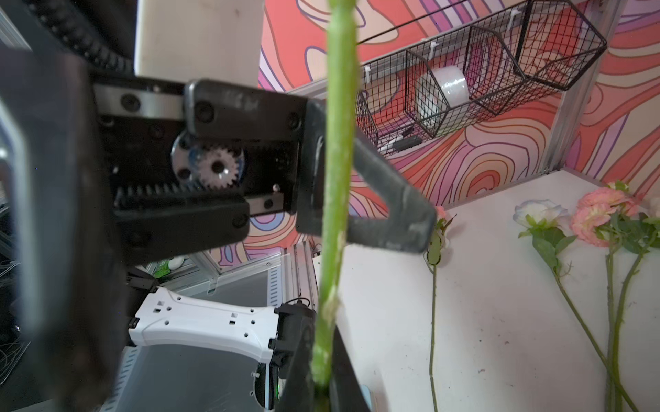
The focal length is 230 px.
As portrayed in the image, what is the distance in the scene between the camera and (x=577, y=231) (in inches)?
18.13

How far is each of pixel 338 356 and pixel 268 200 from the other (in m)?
0.08

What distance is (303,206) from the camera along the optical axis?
13.5cm

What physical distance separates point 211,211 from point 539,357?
0.51 metres

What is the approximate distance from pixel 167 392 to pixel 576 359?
0.72 metres

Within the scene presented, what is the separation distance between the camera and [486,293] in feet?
1.45

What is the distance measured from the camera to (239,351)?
1.113 ft

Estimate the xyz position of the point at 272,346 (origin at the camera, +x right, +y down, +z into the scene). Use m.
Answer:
(-0.063, 0.190, 0.330)

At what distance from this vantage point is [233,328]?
0.34 m

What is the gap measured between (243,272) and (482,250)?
0.61 m

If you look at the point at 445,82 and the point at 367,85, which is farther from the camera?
the point at 367,85

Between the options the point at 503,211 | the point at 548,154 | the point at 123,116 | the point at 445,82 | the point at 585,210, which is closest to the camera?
the point at 123,116

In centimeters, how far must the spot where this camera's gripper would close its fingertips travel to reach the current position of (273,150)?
8.3

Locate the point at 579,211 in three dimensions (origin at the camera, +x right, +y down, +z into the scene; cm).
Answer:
(52.9, 1.1, 46.3)

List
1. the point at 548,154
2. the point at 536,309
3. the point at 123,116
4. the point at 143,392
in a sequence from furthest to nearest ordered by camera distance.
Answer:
the point at 548,154 > the point at 143,392 > the point at 536,309 > the point at 123,116

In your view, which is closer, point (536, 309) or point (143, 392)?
point (536, 309)

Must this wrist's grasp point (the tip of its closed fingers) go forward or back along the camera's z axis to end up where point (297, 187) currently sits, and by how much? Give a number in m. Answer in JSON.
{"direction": "forward", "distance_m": 0.039}

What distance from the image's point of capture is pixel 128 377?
0.53 meters

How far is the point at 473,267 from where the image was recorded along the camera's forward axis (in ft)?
1.60

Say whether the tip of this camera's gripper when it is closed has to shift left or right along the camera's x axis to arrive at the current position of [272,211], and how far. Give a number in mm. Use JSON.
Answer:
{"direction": "left", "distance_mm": 24}

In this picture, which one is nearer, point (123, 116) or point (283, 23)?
point (123, 116)

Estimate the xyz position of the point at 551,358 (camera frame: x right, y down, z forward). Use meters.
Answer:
(0.357, 0.218, 0.350)

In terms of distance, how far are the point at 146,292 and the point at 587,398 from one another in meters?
0.64

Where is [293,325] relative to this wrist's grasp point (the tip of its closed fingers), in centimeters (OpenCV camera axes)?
(-3.4, 12.1, 25.8)

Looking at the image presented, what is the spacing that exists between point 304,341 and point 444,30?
0.57 meters

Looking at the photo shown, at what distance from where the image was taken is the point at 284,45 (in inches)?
16.91

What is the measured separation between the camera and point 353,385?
6.4cm
